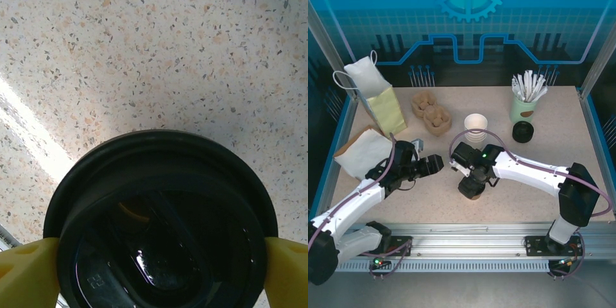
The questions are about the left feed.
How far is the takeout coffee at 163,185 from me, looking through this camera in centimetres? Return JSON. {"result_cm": 7.6}
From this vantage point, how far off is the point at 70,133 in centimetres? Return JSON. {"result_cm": 17.6}
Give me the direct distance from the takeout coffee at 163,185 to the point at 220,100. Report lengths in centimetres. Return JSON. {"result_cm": 11.7}
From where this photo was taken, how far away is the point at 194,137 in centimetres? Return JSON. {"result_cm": 8.9}
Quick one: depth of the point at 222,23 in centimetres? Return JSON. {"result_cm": 16.3}
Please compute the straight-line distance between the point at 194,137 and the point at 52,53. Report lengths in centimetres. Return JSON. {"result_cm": 12.6}
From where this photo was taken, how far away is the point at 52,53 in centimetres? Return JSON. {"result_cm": 16.5}
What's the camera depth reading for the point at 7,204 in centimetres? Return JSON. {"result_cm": 18.6}
